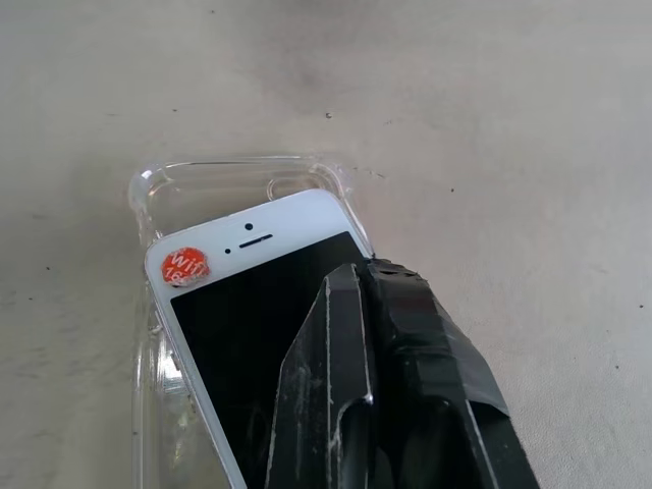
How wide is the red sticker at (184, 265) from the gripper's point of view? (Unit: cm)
1.1 cm

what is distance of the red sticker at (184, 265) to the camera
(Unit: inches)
3.8 in

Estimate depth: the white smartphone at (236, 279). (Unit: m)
0.100 m

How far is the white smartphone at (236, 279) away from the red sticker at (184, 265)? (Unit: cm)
1.3 cm

